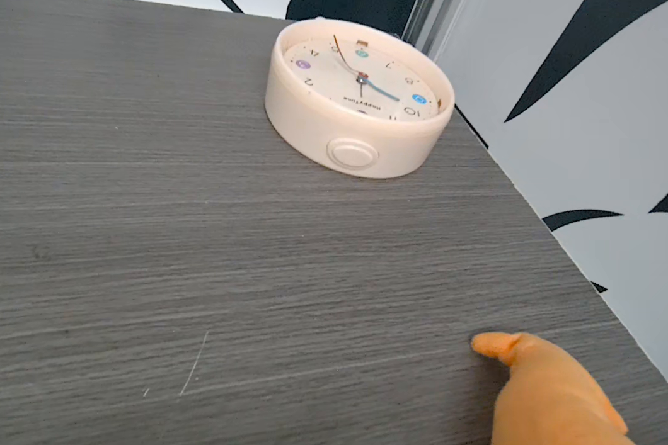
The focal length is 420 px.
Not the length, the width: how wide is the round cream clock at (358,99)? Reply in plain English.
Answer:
The width across the round cream clock at (358,99) works out to 11.4 cm.
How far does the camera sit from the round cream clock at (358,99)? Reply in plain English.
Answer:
Relative to the camera, the round cream clock at (358,99) sits at a depth of 27.1 cm.
